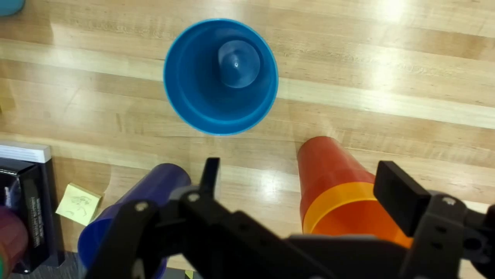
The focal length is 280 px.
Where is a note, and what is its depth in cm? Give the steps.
Position in the image: (78, 204)
Opposite edges: (72, 220), (85, 189)
Size in the image = sqrt((85 - 72)^2 + (220 - 189)^2) = 34 px
True size: about 5.4 cm
Depth = focal length * true size / size in the image = 280 * 5.4 / 34 = 44.5 cm
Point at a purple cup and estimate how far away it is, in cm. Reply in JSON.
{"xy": [151, 185], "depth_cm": 33.6}
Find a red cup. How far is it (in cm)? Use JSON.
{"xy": [329, 167], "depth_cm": 27.2}
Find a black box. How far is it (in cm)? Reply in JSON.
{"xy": [35, 216], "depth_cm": 40.3}
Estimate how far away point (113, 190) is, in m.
0.431
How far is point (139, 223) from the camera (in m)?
0.098
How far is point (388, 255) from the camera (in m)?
0.087
